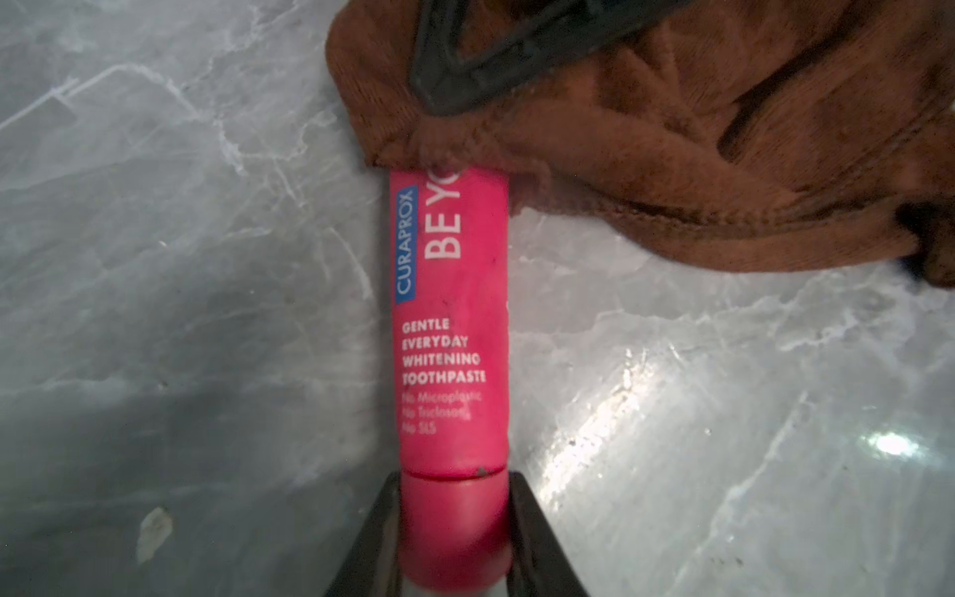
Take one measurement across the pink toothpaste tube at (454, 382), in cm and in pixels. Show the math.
Actual span ~ 3.0 cm
Opposite edges: (394, 383), (508, 382)
Span in pixels = sqrt((508 - 394)**2 + (383 - 382)**2) = 114 px
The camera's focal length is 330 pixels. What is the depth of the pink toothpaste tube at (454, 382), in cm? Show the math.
Distance = focal length * actual span / span in pixels = 330 * 3.0 / 114 = 8.7 cm
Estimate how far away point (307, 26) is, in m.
0.121
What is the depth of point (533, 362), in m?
0.106
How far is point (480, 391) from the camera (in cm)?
8.4
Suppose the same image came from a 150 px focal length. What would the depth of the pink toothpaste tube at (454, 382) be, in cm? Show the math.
Distance = focal length * actual span / span in pixels = 150 * 3.0 / 114 = 3.9 cm
